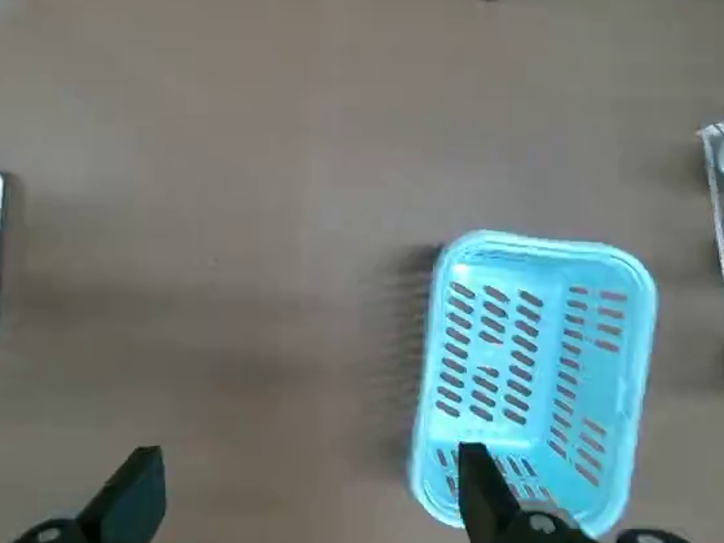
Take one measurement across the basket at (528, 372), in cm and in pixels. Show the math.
Real size ≈ 20.5 cm
Edge pixels: (422, 373), (643, 397)
Apparent size = √((643 - 422)² + (397 - 373)²) = 222 px
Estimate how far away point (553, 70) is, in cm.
59.6
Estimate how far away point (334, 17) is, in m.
0.597
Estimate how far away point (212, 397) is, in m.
0.615
